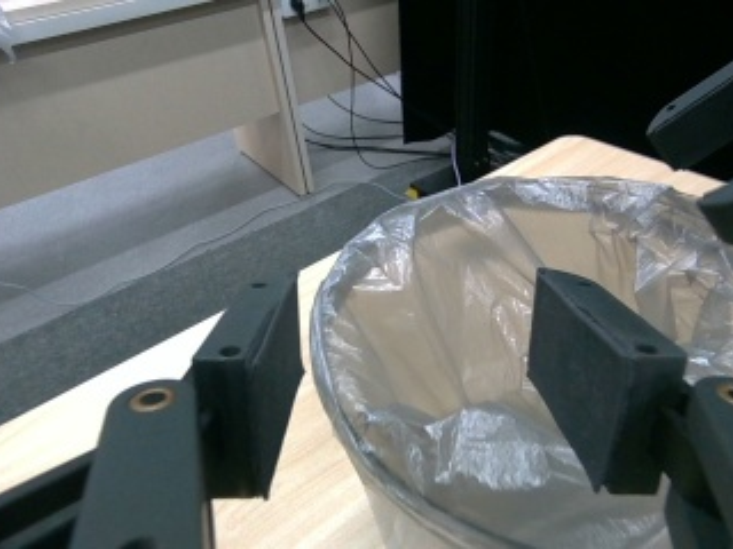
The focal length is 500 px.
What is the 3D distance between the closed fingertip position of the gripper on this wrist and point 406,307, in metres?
0.087

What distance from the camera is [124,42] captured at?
1.274 meters

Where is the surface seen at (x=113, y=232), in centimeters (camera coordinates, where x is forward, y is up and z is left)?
(178.8, 15.1, 90.1)

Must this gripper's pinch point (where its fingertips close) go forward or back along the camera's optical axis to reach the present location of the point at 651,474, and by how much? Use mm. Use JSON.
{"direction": "back", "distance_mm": 40}

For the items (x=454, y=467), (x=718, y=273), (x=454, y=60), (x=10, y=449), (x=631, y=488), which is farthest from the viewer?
(x=454, y=60)

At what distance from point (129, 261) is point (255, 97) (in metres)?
0.672

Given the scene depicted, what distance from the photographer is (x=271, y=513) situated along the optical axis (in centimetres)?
28.6

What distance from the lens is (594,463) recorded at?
0.078m

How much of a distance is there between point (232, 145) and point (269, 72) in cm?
77.7

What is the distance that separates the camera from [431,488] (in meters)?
0.121

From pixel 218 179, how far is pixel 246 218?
1.151 ft

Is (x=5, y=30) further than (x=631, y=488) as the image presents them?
Yes

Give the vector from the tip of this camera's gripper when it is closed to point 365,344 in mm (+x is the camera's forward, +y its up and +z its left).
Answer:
(64, -17, 13)

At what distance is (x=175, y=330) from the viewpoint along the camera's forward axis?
1.366 meters

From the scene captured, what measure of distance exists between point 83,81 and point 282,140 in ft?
2.107

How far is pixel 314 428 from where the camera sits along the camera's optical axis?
0.326 metres

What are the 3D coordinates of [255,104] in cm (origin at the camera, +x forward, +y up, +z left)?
(157.7, 53.9, 35.0)

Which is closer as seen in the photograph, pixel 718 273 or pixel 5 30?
pixel 718 273

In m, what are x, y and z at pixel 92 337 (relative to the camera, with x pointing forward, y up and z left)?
(1.369, -0.172, 0.746)

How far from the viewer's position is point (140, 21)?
1270 mm

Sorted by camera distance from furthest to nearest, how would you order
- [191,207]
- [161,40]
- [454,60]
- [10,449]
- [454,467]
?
[191,207]
[454,60]
[161,40]
[10,449]
[454,467]

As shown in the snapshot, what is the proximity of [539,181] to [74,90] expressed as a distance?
1.390m

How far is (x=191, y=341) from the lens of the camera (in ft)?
1.315

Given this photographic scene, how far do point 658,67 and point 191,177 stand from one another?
1689 mm

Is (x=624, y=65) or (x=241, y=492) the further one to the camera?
(x=624, y=65)

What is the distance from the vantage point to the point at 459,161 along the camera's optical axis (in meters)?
1.635

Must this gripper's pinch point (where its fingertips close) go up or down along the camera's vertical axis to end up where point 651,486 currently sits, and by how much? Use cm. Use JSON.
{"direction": "down", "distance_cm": 2.4}
